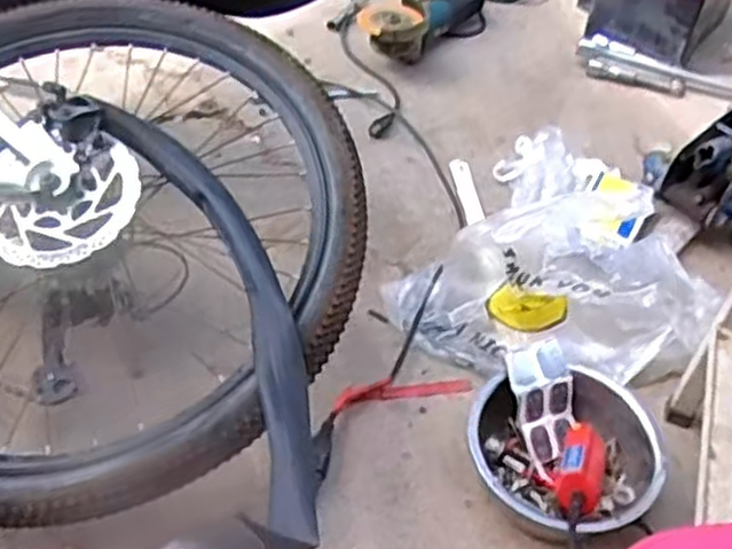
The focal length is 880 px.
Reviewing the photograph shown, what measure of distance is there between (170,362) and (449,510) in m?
0.34

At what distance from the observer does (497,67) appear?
4.605 ft

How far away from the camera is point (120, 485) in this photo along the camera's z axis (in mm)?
750

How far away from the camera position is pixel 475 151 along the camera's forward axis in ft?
4.10

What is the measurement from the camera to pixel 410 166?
1.20m

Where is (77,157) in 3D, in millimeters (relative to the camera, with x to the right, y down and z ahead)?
(-273, -111, 837)

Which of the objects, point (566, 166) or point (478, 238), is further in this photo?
point (566, 166)

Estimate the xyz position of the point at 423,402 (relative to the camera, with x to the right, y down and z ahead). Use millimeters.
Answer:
(61, 136, 937)

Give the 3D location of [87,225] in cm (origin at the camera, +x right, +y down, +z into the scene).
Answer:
(-25.8, -4.6, 82.3)

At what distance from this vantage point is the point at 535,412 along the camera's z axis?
87.2 cm

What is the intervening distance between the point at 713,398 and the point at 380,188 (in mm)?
526

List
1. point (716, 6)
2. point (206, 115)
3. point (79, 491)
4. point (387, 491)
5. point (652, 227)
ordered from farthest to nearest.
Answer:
point (716, 6)
point (206, 115)
point (652, 227)
point (387, 491)
point (79, 491)

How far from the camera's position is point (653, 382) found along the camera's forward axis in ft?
3.26

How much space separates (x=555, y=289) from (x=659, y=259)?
13.5 centimetres

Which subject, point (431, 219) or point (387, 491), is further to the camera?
point (431, 219)

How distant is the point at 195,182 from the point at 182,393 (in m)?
0.24

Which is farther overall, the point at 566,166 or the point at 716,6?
the point at 716,6

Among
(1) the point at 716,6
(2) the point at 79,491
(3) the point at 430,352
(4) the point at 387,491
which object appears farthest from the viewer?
(1) the point at 716,6

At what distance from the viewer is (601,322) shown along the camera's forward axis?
0.98 m

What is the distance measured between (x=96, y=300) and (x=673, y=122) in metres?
0.89

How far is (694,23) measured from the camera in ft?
4.55

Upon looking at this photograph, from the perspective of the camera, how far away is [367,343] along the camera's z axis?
980 millimetres

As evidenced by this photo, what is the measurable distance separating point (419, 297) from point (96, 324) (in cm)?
35.4
